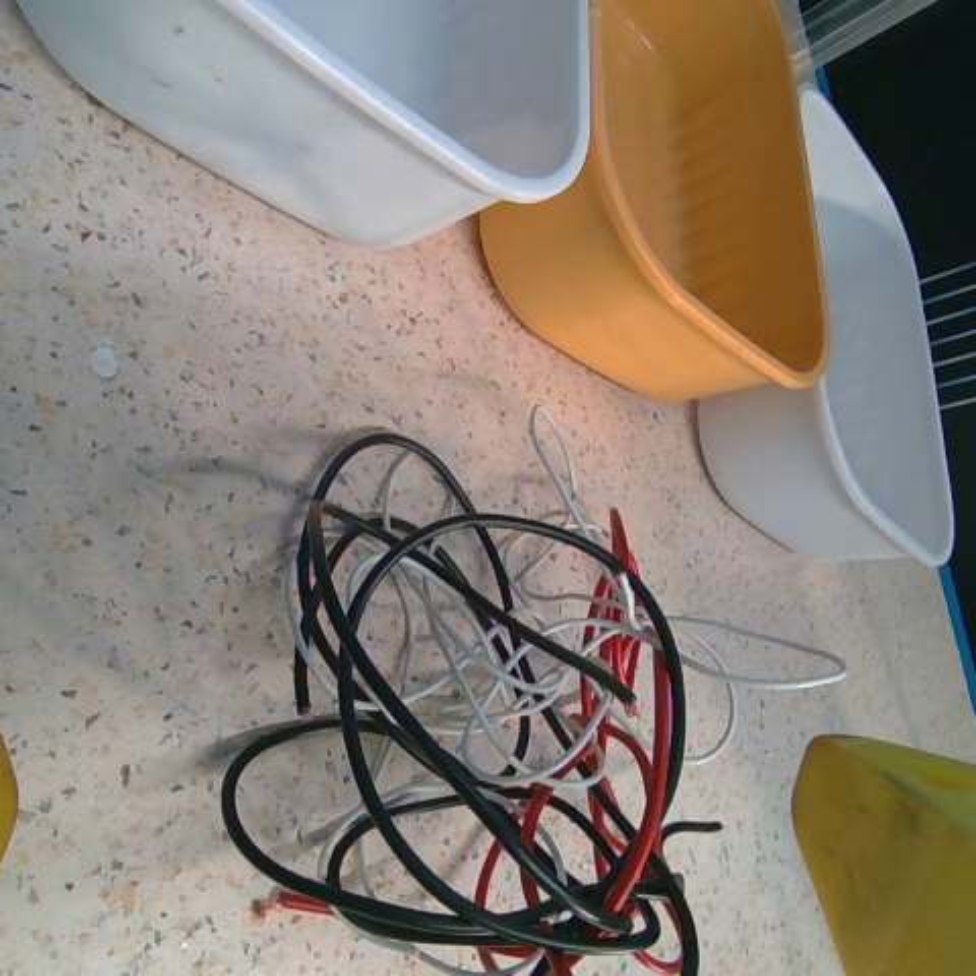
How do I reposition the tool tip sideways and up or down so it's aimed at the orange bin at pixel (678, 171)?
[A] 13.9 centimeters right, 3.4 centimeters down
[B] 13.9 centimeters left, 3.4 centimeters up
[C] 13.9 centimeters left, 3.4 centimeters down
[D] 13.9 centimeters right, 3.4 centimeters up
[D]
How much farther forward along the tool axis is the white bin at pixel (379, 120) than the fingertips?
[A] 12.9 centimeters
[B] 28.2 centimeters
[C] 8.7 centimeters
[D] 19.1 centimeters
[A]
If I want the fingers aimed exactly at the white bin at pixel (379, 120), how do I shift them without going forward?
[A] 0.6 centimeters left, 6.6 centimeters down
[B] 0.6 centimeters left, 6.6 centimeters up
[B]
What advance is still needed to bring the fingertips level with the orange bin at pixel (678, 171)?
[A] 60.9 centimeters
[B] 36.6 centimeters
[B]
